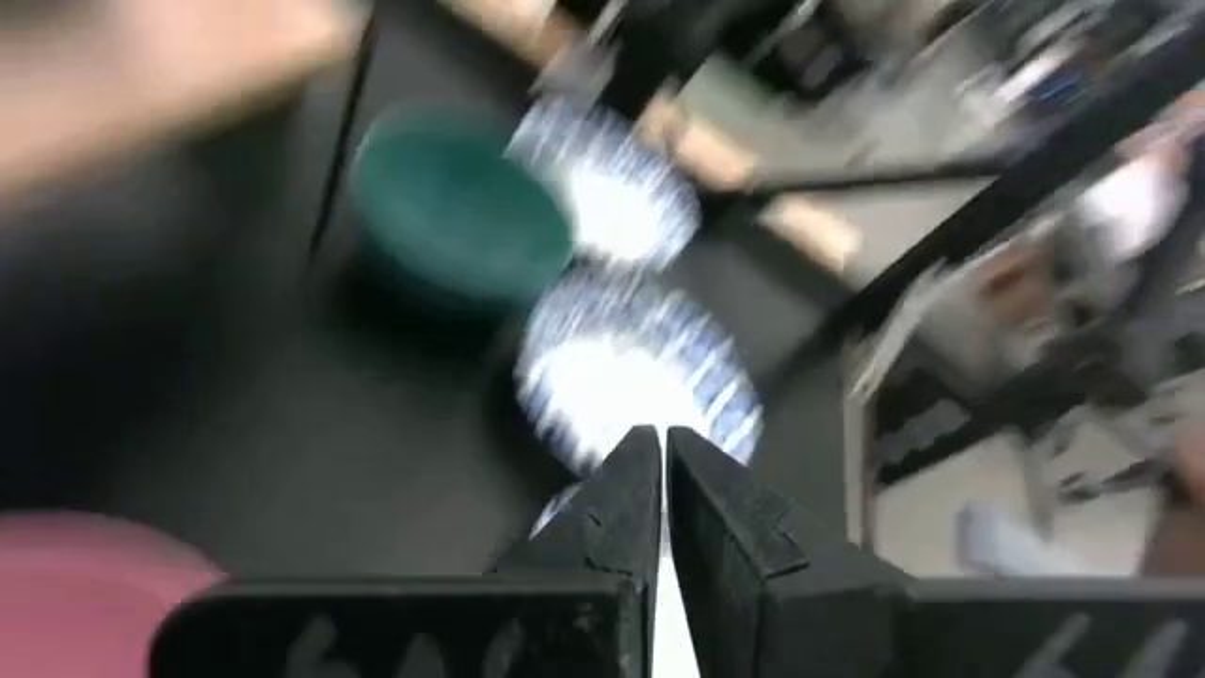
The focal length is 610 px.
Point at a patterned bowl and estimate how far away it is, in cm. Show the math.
Position in the image: (629, 198)
Edges: (523, 117), (677, 253)
Apparent size = √((677 − 523)² + (253 − 117)²) = 205 px
Physical size ≈ 17.8 cm
Distance = focal length × physical size ÷ apparent size = 610 × 17.8 ÷ 205 = 53.0 cm
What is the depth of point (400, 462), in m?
0.35
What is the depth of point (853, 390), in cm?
63.1
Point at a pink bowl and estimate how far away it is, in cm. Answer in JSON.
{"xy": [98, 575], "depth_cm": 20.4}
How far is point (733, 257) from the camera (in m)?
0.66
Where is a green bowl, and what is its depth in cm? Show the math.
Position in the image: (465, 223)
Edges: (360, 211), (562, 211)
Apparent size = 562 − 360 = 202 px
Physical size ≈ 14.1 cm
Distance = focal length × physical size ÷ apparent size = 610 × 14.1 ÷ 202 = 42.6 cm
